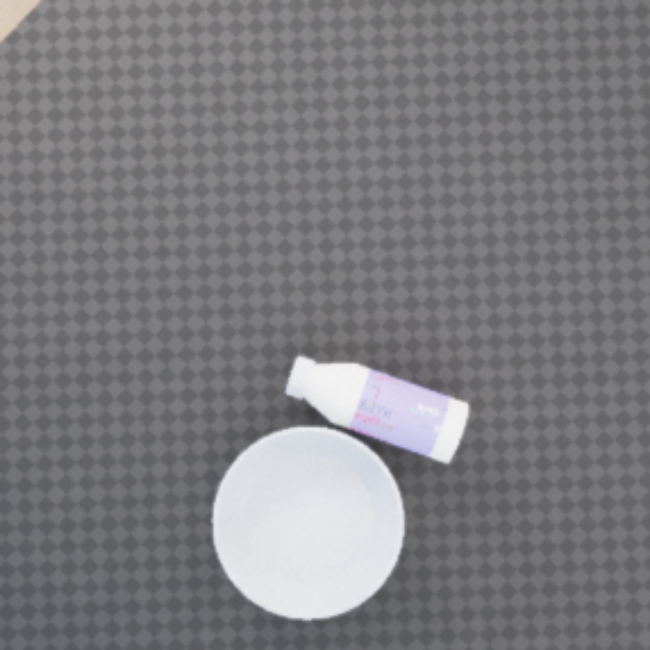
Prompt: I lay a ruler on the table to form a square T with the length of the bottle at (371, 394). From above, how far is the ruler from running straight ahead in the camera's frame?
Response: 20 degrees

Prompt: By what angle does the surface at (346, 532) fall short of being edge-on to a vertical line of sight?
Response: 90 degrees

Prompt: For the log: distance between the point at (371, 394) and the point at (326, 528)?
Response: 11.6 centimetres

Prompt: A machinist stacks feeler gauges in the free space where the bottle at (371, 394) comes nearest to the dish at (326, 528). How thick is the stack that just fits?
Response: 0.8 centimetres

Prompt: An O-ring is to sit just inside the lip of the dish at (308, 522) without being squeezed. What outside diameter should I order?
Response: 13.5 centimetres

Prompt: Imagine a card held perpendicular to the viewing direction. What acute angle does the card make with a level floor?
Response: 6 degrees

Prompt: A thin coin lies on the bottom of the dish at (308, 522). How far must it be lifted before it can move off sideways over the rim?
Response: 3.3 centimetres

